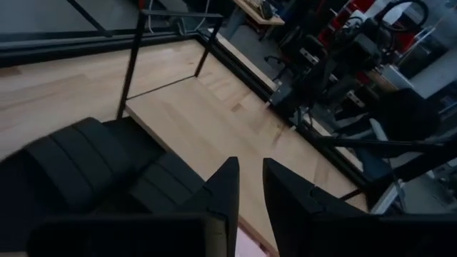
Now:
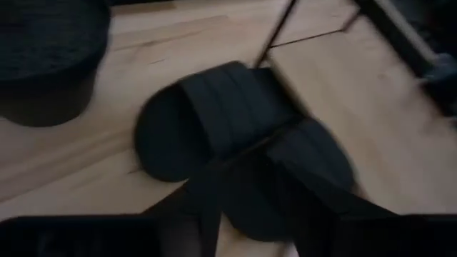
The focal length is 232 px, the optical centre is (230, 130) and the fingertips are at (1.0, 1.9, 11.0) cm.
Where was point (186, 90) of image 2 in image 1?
[33, 153]
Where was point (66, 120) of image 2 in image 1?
out of view
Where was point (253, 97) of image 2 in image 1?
[108, 147]
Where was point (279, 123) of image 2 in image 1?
[143, 165]
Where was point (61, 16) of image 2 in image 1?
out of view
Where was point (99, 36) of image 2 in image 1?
out of view
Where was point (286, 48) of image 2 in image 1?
[142, 98]
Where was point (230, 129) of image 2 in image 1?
[87, 180]
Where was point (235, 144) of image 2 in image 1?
[96, 193]
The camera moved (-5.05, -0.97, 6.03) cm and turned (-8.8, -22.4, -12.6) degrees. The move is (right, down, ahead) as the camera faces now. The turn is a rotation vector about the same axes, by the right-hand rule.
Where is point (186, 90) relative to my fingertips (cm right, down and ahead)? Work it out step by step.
Match in image 1: (33, 153)
Lens distortion: small, but the parallax is too slight for a reliable depth
Depth by eye ≈ 23.2 cm
Right of the camera = (x − centre x) × depth / focal length = (186 − 230) × 23.2 / 232 = -4.4 cm
Down from the camera = (y − centre y) × depth / focal length = (90 − 130) × 23.2 / 232 = -4.0 cm
Offset = (right, down, depth) − fingertips = (-4.4, -4.0, 23.2) − (1.0, 1.9, 11.0) = (-5.4, -5.9, 12.2) cm
Would closing now pinch that exact spot? no
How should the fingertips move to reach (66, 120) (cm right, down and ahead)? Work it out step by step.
Match in image 1: out of view, so can't triangulate
Depth by eye ≈ 22.0 cm
Right of the camera ≈ -15.7 cm
Down from the camera ≈ -1.0 cm
Offset = (right, down, depth) − fingertips = (-15.7, -1.0, 22.0) − (1.0, 1.9, 11.0) = (-16.7, -2.9, 11.0) cm
Would closing now pinch that exact spot? no
